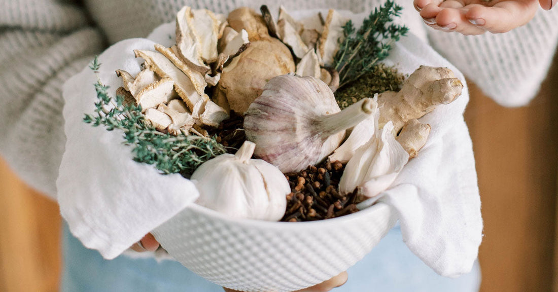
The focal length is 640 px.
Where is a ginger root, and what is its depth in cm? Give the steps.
Position in the image: (419, 96)
Endpoints: (380, 116), (455, 77)
Apparent size = √((455 - 380)² + (116 - 77)²) = 85 px
True size ≈ 5.9 cm
Depth = focal length × true size / apparent size = 640 × 5.9 / 85 = 44.4 cm
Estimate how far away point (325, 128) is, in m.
0.414
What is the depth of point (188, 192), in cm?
37.2
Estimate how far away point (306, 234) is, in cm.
37.2
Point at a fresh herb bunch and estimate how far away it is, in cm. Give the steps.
Position in the image: (149, 137)
Endpoints: (95, 102), (200, 163)
Apparent size = √((200 - 95)² + (163 - 102)²) = 121 px
True size ≈ 7.6 cm
Depth = focal length × true size / apparent size = 640 × 7.6 / 121 = 40.2 cm
